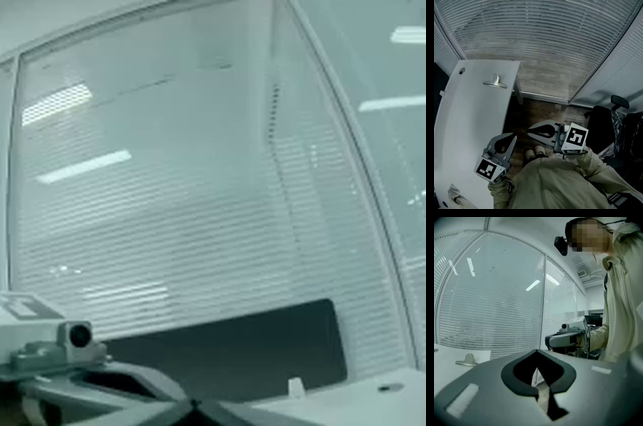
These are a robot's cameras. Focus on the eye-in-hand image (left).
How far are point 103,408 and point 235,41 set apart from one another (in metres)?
1.33

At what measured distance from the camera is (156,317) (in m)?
0.87

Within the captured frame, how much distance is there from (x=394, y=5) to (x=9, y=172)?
4.422 feet

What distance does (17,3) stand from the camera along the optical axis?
4.727ft

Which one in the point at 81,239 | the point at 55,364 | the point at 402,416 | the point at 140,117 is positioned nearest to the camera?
the point at 55,364

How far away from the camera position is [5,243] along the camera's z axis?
0.97 metres

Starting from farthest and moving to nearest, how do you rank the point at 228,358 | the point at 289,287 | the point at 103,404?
1. the point at 289,287
2. the point at 228,358
3. the point at 103,404

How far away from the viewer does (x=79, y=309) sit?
89.3 cm

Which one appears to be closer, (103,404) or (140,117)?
(103,404)

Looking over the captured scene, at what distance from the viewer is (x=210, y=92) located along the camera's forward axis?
110.6 cm

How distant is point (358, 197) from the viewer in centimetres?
93.0

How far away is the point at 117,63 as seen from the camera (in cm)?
120.4

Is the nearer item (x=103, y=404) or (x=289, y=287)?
(x=103, y=404)

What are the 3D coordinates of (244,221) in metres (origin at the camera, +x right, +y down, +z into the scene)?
(0.100, 0.024, 0.937)

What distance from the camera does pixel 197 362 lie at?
2.573ft

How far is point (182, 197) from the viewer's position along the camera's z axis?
3.213 ft

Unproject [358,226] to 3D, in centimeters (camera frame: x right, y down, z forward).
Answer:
(45.0, 3.8, 90.1)

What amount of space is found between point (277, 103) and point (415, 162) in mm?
521

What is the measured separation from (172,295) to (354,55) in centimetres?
94.3

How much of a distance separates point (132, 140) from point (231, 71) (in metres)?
0.46

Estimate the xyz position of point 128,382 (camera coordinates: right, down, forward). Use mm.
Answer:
(-57, 115, 183)

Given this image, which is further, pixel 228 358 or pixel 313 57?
pixel 313 57

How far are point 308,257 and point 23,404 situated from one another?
0.84 metres
